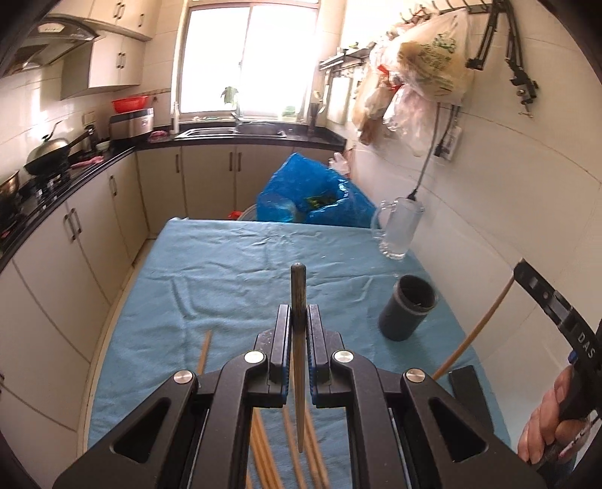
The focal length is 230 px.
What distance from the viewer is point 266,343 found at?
0.090 metres

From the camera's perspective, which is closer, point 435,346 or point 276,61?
point 435,346

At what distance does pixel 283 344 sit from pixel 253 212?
2.894 feet

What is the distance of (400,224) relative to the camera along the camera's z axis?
0.546 m

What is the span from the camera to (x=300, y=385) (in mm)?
116

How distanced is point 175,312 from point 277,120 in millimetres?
1867

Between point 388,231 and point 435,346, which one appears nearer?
point 435,346

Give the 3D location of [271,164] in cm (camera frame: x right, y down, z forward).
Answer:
(-18.4, -56.9, 143.2)

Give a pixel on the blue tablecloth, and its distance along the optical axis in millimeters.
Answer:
(225, 285), 437 millimeters

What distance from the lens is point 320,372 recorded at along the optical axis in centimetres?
7.3

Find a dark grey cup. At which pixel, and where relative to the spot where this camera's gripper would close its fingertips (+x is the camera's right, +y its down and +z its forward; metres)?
(406, 312), offset (0.175, 0.063, 0.208)

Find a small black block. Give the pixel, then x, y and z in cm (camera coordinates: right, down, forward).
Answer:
(467, 383), at (31.4, 24.6, 29.4)

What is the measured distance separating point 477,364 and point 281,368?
19.66 inches

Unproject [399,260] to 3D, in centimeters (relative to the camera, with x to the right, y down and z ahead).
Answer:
(27.3, 2.3, 59.0)

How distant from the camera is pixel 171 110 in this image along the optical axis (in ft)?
4.801

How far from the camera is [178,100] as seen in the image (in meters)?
1.517

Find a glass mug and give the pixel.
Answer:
(398, 233)

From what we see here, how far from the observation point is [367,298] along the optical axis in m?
0.463

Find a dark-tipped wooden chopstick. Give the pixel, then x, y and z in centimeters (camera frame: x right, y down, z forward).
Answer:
[298,301], at (0.0, 2.5, 11.6)

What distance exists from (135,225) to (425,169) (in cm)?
173.2

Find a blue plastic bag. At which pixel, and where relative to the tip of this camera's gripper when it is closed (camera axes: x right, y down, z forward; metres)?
[312, 199], offset (0.053, -0.250, 0.795)

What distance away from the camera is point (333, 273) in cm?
51.2

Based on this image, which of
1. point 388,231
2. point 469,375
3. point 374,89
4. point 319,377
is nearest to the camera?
point 319,377
